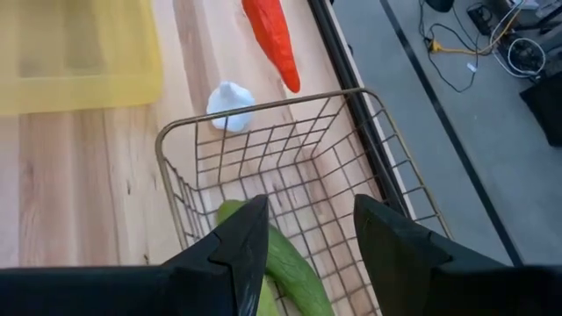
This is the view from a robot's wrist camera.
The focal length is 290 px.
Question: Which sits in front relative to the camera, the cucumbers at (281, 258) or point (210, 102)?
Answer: Closer: the cucumbers at (281, 258)

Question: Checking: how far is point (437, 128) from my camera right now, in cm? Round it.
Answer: The depth is 181 cm.

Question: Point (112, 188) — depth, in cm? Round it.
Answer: Close to 30 cm.

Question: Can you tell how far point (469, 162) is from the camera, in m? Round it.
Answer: Maybe 1.77 m.

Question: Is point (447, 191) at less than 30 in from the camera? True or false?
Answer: false

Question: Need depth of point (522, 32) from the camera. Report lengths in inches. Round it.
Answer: 100 in from the camera.

